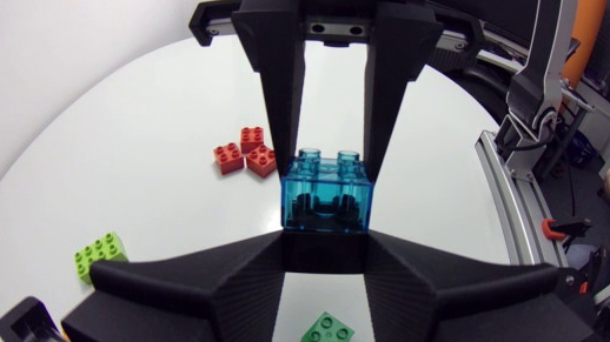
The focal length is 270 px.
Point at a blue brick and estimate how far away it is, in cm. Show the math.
Location: (327, 194)
Opposite edges: (281, 188), (373, 193)
Size in pixels = √((373 - 281)² + (193 - 188)²) = 92 px
Physical size ≈ 3.3 cm
Depth = focal length × physical size / size in pixels = 270 × 3.3 / 92 = 9.7 cm
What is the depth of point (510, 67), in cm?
105.1
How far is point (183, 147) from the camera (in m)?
0.350
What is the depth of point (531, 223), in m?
0.262
